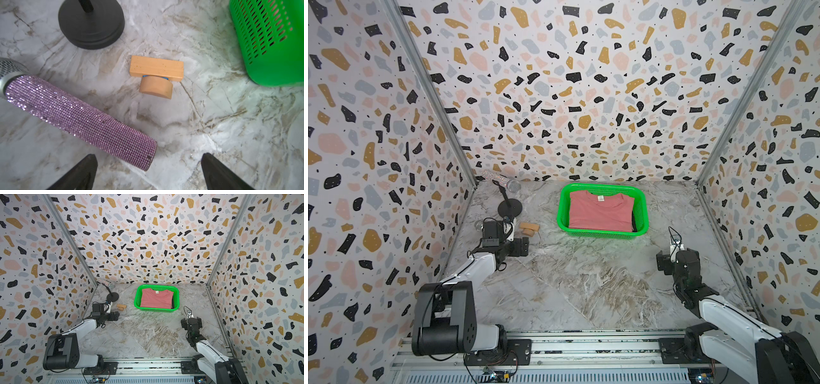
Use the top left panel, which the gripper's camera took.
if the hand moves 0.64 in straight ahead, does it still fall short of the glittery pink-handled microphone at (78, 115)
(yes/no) yes
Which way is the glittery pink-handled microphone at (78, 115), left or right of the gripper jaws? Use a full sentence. The glittery pink-handled microphone at (78, 115) is positioned to the gripper's left.
